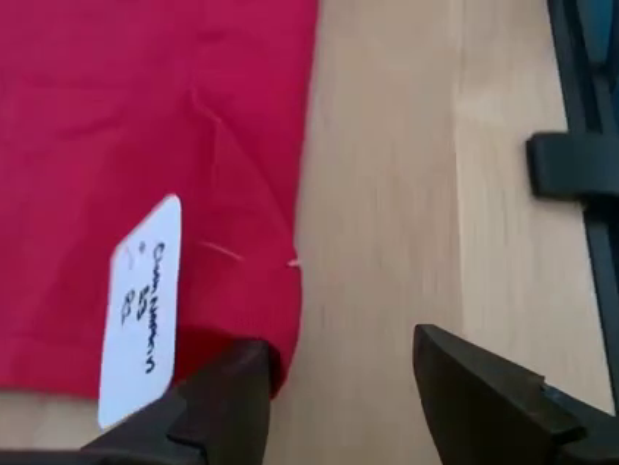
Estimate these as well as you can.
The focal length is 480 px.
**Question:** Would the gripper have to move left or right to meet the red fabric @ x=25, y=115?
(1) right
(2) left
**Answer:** 2

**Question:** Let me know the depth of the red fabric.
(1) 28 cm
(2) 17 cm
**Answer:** 2

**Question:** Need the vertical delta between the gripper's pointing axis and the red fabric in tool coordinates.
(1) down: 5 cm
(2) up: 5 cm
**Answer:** 2

